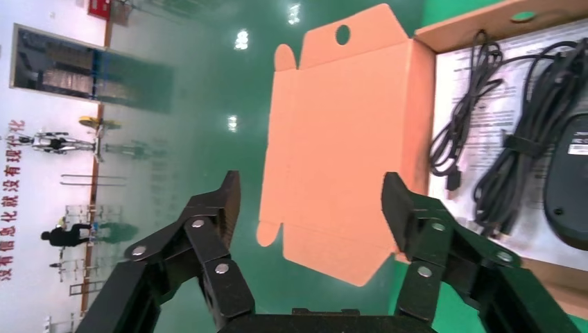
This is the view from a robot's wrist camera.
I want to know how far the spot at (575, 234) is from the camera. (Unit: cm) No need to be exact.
Looks like 19 centimeters.
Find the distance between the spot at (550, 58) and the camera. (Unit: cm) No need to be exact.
It's about 22 centimeters away.
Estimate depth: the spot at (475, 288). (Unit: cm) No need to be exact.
Maybe 10 centimeters.
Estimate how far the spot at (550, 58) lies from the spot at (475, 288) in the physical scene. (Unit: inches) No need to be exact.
Around 8 inches.
